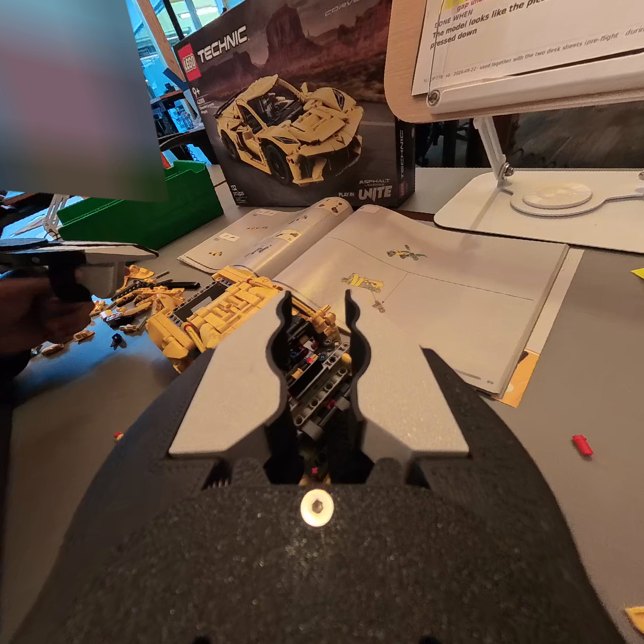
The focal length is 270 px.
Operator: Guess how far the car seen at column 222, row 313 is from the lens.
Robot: 21.4 centimeters.
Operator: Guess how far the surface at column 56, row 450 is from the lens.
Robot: 24.4 centimeters.
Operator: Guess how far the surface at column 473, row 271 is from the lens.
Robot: 27.0 centimeters.
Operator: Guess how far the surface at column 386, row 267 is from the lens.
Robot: 30.2 centimeters.
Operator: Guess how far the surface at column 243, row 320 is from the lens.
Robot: 20.0 centimeters.
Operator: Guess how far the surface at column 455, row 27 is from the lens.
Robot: 23.5 centimeters.
